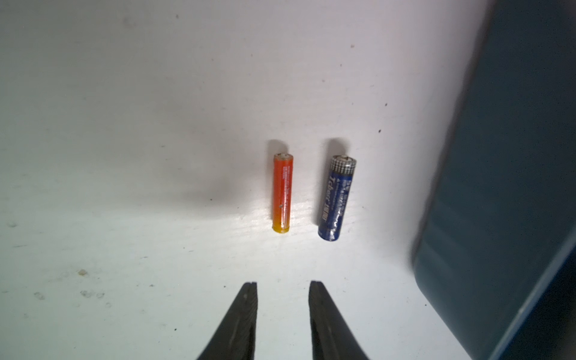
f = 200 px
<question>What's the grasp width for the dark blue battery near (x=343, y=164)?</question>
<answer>Close to 12 mm.</answer>
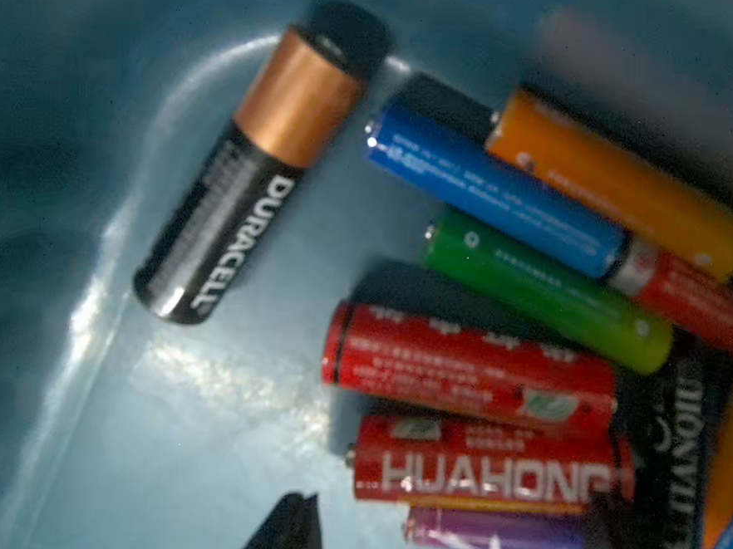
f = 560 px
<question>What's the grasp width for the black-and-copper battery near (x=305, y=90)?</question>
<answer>Close to 13 mm.</answer>
